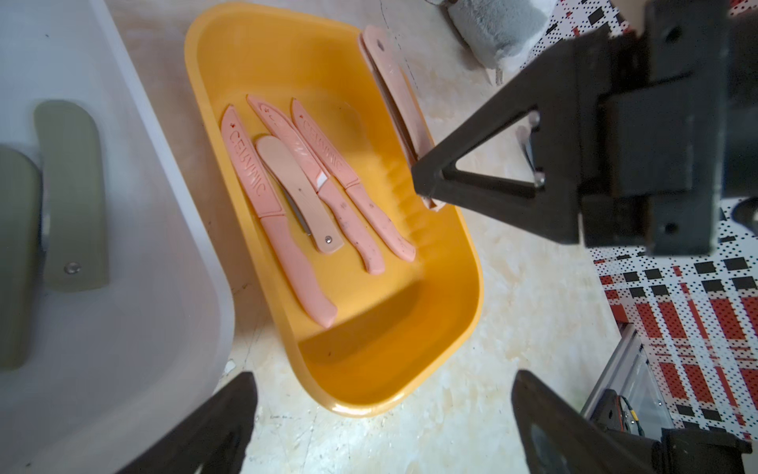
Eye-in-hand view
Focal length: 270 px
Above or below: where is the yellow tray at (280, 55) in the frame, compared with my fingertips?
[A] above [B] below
[A]
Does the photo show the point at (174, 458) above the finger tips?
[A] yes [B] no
[B]
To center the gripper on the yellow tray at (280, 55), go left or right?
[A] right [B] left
[B]
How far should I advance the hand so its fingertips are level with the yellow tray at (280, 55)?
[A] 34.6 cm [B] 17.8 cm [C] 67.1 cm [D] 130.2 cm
[B]
